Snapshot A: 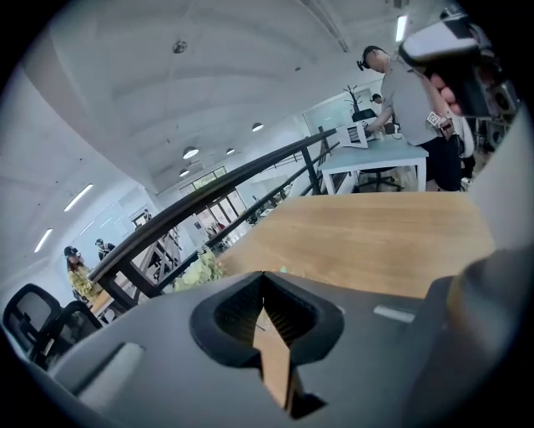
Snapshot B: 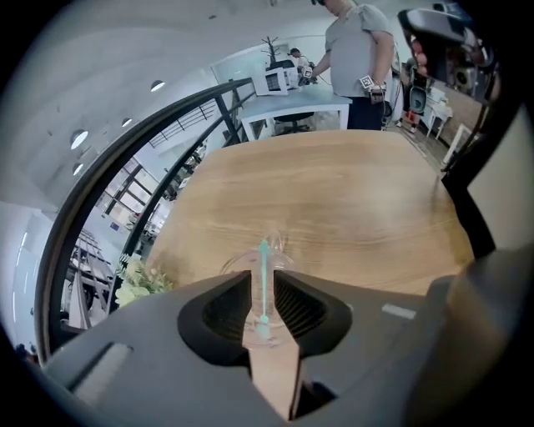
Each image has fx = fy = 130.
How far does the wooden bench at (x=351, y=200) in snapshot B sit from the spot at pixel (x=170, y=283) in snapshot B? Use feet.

1.3 feet

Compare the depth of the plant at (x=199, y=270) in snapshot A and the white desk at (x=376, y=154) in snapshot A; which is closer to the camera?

the plant

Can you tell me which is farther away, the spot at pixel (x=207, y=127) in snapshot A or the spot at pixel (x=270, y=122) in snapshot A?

the spot at pixel (x=270, y=122) in snapshot A

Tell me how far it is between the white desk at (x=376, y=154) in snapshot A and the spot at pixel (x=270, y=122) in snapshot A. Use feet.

20.3 feet

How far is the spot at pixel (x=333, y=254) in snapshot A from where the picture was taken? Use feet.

0.9 feet

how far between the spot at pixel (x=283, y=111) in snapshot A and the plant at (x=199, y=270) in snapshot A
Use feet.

22.7 feet

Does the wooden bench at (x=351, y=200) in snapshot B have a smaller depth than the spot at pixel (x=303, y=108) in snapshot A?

yes

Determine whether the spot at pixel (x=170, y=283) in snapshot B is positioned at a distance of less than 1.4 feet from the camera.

yes

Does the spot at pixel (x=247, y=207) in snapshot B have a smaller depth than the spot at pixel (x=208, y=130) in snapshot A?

yes

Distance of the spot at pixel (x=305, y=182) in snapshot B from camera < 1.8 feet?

yes

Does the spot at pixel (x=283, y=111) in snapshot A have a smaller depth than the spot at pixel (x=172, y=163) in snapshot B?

yes

